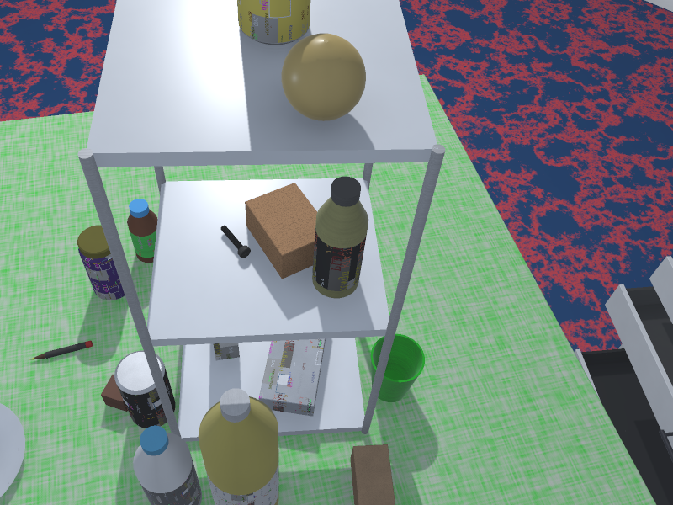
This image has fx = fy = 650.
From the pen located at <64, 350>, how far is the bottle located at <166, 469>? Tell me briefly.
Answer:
The pen located at <64, 350> and the bottle located at <166, 469> are 35.9 centimeters apart.
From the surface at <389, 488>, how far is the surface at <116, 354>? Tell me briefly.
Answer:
The surface at <389, 488> and the surface at <116, 354> are 47.0 centimeters apart.
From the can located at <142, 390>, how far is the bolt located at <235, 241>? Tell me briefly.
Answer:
The can located at <142, 390> and the bolt located at <235, 241> are 24.6 centimeters apart.
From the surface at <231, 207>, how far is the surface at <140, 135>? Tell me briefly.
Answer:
The surface at <231, 207> and the surface at <140, 135> are 33.1 centimeters apart.
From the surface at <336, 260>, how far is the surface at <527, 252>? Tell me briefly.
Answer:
The surface at <336, 260> and the surface at <527, 252> are 163.4 centimeters apart.
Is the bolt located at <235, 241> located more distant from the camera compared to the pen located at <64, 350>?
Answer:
no
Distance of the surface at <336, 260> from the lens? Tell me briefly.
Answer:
In camera coordinates, the surface at <336, 260> has a depth of 70.3 centimeters.
